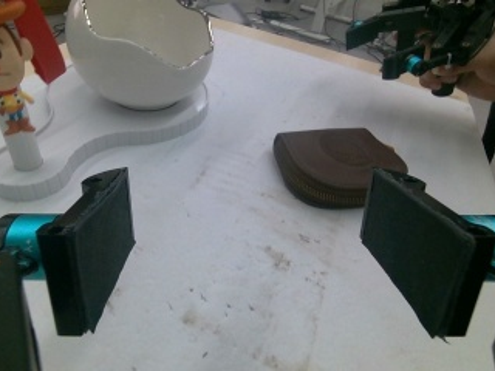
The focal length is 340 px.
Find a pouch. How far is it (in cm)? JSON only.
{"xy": [328, 158], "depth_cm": 28.7}
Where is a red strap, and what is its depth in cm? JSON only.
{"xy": [33, 27], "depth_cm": 18.8}
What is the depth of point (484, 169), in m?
0.372
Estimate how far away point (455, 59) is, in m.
0.323
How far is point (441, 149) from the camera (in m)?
0.391
